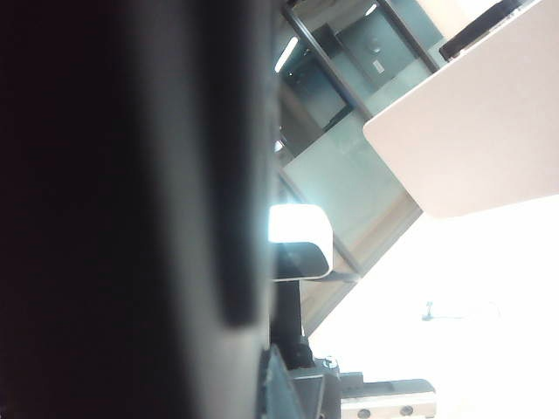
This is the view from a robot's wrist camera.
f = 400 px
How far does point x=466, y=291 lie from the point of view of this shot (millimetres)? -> approximately 677 millimetres
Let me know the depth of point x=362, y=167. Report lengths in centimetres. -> approximately 333.3 centimetres
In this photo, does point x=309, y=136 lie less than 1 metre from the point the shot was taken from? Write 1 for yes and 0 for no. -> 0
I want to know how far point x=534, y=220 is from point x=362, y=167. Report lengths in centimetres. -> approximately 264.9 centimetres
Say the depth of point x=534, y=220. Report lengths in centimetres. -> approximately 71.8 centimetres
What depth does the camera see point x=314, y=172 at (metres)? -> approximately 3.208 metres
